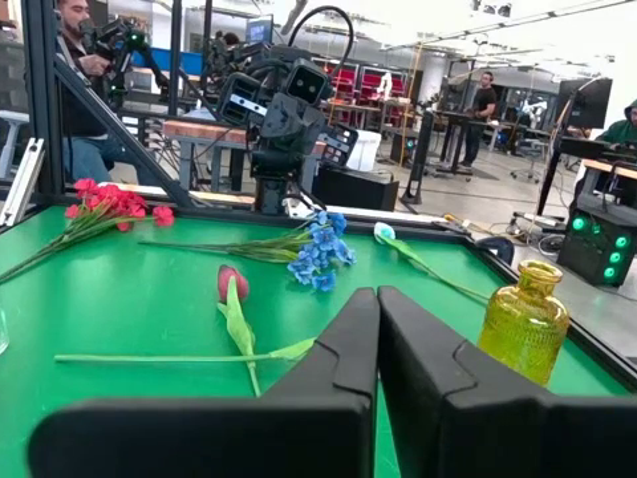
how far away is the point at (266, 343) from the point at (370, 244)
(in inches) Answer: The 3D distance between the point at (370, 244) and the point at (266, 343) comes to 13.5 inches.
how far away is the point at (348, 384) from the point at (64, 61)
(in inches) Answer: The 3D distance between the point at (64, 61) and the point at (348, 384) comes to 30.3 inches.
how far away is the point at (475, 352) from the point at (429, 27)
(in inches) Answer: The 3D distance between the point at (429, 27) and the point at (475, 352) comes to 200.3 inches.
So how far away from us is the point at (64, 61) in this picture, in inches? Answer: The point at (64, 61) has a depth from the camera of 25.9 inches.
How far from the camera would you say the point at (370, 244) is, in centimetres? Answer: From the lens, the point at (370, 244) is about 71.7 centimetres away.
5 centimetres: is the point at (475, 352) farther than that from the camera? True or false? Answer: true
